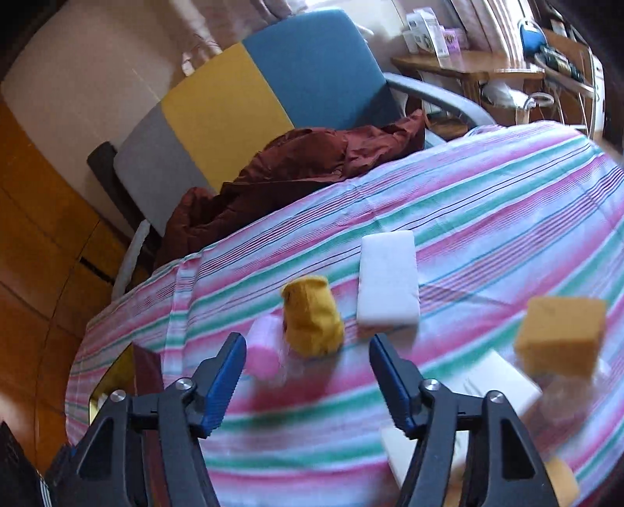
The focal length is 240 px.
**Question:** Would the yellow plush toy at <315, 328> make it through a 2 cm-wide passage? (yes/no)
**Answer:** No

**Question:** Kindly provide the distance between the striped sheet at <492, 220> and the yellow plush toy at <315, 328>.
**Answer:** Around 23.0 cm

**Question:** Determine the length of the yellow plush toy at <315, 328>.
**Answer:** Around 6.5 cm

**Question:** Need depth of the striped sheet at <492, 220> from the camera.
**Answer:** Around 20.7 cm

